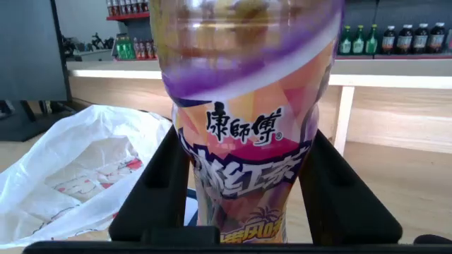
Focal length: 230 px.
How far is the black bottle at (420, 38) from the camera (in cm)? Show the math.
Real span ≈ 17.4 cm
Edge pixels: (418, 53), (423, 23)
Apparent span = √((423 − 418)² + (53 − 23)²) = 30 px
Depth = focal length × real span / apparent span = 230 × 17.4 / 30 = 133.4 cm
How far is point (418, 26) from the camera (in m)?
1.506
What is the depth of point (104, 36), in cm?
383.0
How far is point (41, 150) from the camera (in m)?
0.456
